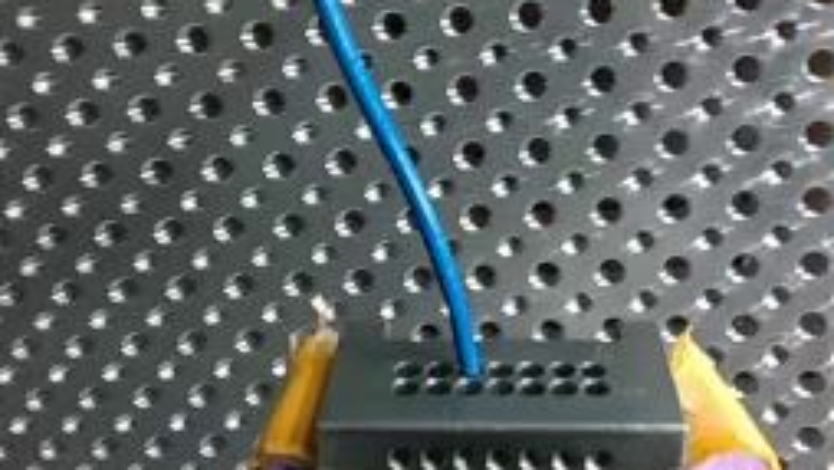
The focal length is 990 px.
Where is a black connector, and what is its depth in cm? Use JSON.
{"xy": [500, 389], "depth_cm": 11.5}
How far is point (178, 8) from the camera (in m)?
0.292
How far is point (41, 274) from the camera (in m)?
0.330
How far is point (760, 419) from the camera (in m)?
0.317
